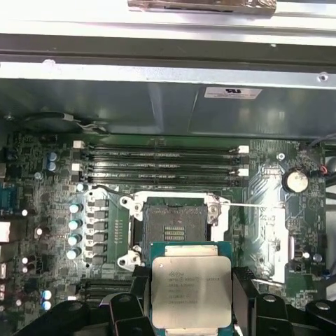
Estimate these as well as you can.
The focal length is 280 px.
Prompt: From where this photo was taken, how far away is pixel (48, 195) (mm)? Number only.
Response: 263

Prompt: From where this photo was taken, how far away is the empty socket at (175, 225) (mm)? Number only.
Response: 255

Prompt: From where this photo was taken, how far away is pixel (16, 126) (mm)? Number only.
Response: 227

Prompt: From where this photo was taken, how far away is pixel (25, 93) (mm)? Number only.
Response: 170

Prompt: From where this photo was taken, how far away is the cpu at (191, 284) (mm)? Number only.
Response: 142

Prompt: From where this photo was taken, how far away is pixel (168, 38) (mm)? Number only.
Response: 116

